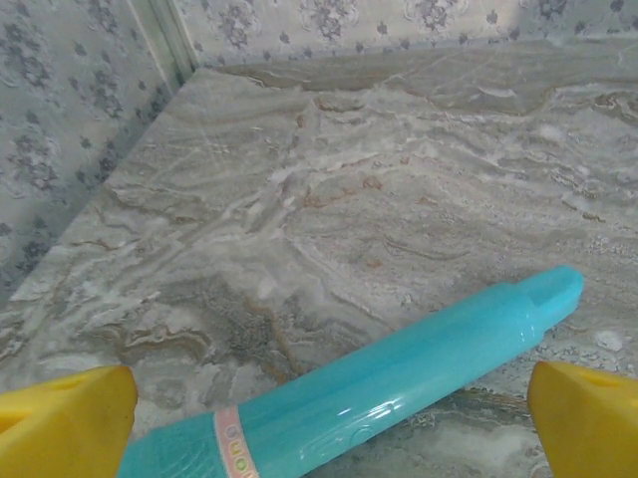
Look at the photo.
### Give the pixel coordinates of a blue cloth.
No blue cloth visible.

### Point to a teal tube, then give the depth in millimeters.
(399, 368), 155 millimetres

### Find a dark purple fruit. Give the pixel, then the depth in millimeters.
Not in frame.

